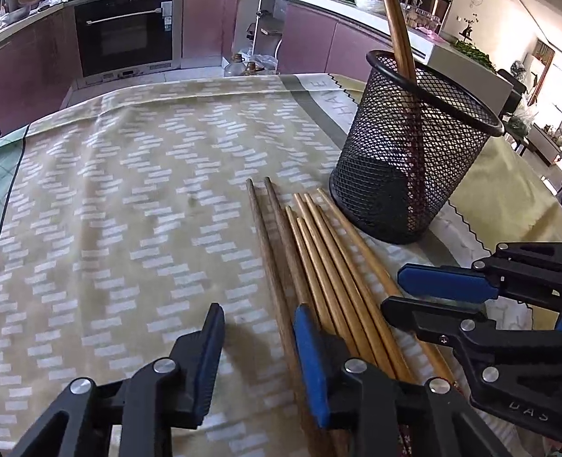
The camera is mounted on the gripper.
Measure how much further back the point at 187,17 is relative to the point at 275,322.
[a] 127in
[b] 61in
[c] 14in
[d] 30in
b

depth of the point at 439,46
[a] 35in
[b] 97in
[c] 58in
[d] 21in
d

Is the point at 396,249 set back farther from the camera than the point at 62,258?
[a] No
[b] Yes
b

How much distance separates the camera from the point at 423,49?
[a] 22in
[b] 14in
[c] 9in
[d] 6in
a

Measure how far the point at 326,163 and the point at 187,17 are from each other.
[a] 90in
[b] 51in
a

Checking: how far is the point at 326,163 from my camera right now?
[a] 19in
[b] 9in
b

